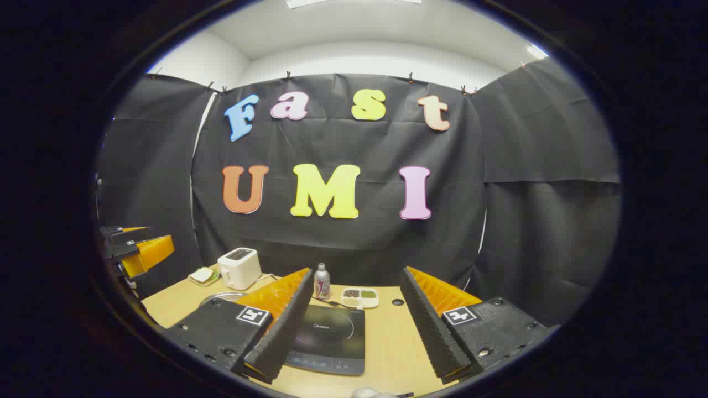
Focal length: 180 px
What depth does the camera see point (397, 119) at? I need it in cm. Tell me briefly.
Roughly 93.1cm.
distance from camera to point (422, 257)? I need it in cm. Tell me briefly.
It's roughly 87.1cm from the lens.
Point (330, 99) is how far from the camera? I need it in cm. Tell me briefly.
I'd say 92.5cm.
